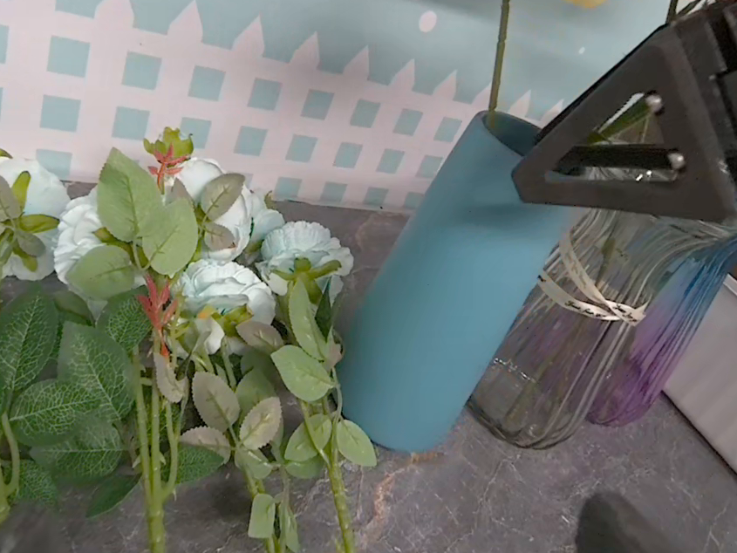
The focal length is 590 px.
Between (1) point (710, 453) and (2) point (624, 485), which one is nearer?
(2) point (624, 485)

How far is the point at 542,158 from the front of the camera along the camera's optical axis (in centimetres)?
24.8

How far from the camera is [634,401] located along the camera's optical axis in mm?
545

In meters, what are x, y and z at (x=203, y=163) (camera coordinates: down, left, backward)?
(-0.074, 0.115, -0.391)

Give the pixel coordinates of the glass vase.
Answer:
[557,348]

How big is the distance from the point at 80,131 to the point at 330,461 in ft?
1.148

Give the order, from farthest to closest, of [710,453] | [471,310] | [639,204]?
[710,453] > [471,310] > [639,204]

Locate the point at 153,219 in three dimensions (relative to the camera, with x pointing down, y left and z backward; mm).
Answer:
(-32, 125, -325)

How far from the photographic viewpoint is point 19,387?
284mm

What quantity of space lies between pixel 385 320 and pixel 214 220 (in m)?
0.133

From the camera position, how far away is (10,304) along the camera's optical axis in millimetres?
297

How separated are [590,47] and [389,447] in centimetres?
53.6

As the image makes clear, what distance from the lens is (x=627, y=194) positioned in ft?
0.775

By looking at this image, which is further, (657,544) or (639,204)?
(639,204)

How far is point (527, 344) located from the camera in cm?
44.6

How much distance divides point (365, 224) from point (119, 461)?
0.381 m

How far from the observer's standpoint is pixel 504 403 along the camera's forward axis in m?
0.465

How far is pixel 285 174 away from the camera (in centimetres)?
62.9
